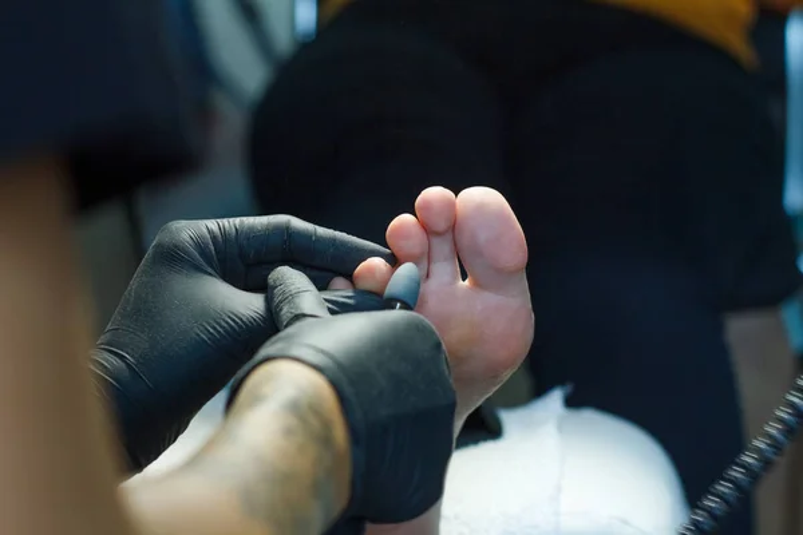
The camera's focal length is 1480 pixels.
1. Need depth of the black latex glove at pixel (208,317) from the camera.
74.6 cm
